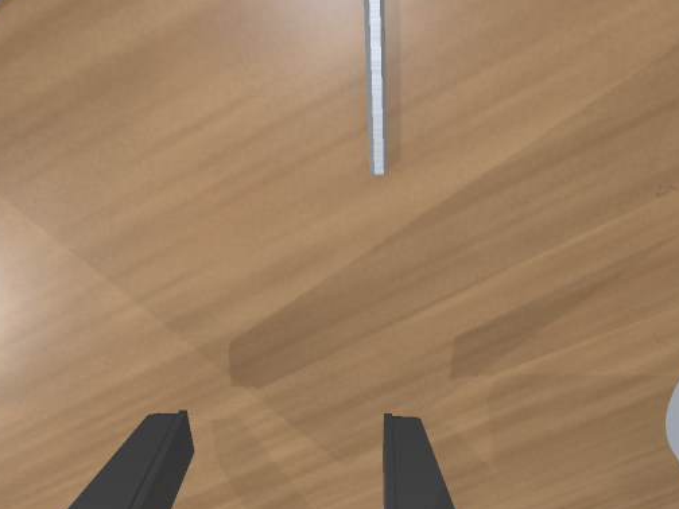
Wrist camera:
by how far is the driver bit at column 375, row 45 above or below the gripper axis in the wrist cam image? up: 70 mm
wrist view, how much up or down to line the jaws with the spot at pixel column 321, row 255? up: 32 mm
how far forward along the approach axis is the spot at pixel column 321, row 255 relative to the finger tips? 13 mm
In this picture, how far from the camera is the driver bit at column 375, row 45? 77 mm
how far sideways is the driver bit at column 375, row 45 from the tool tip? right: 17 mm
